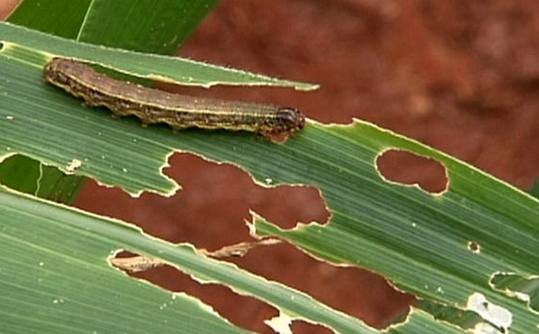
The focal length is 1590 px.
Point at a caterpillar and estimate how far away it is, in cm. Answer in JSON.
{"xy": [171, 104], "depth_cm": 20.0}
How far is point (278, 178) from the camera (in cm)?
19.0
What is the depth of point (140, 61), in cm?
18.4
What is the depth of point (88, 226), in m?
0.176
